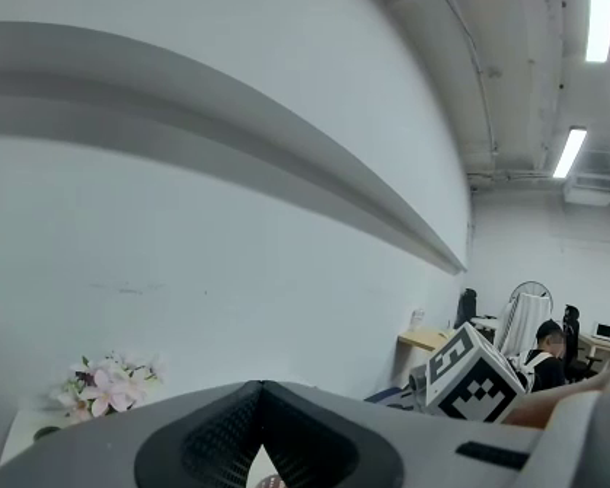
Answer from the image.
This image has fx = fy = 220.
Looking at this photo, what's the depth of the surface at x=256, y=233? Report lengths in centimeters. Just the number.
59.8
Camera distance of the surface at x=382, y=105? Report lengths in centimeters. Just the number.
82.6
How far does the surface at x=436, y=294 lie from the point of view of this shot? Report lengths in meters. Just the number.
2.215
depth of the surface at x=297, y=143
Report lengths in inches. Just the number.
24.2
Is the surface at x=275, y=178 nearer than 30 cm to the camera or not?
nope
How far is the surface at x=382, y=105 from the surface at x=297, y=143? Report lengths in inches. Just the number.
18.7
